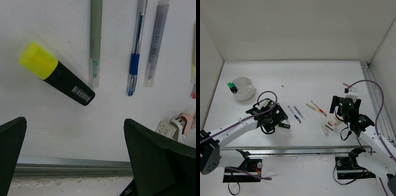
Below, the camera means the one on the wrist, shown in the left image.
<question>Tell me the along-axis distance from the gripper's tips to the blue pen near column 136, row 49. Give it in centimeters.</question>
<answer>Close to 10.6 centimeters.</answer>
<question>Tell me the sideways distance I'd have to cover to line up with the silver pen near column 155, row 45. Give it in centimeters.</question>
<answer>Roughly 10.8 centimeters right for the silver pen near column 155, row 45.</answer>
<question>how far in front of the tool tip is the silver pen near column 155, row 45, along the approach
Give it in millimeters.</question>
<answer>About 117 millimeters, forward only.</answer>
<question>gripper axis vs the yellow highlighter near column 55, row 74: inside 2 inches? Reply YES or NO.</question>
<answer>YES</answer>
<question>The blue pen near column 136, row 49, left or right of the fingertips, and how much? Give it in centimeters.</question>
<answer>Maybe 7.9 centimeters right.</answer>
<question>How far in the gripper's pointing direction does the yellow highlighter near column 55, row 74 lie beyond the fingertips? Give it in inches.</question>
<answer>That'd be 2.0 inches.</answer>
